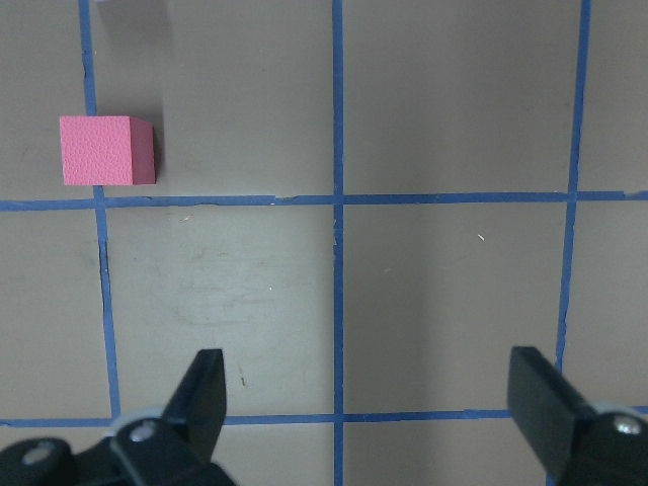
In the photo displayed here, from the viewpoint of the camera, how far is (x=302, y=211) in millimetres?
481

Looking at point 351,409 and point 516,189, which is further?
point 351,409

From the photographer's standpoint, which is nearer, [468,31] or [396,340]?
[468,31]

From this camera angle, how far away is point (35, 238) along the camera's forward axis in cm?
47.9

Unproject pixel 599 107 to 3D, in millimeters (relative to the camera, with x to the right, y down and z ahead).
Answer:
(268, -133, 472)

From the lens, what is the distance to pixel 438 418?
52.1 centimetres

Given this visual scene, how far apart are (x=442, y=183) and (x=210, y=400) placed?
0.395m

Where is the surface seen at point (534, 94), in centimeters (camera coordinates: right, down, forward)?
(20.0, -14.5, 46.9)

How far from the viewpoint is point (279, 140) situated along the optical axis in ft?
1.542

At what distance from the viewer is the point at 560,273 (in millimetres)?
498

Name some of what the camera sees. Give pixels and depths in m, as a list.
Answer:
- pinkish-red block (104, 151): 0.409 m

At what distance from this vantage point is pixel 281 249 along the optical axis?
487 mm

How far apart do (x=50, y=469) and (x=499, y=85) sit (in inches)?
18.85

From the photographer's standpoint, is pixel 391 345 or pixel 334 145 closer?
pixel 334 145

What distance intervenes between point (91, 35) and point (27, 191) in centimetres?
16.6

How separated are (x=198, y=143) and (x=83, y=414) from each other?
319 millimetres

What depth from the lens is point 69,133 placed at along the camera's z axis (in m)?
0.407

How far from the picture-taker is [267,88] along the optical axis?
46.2 cm
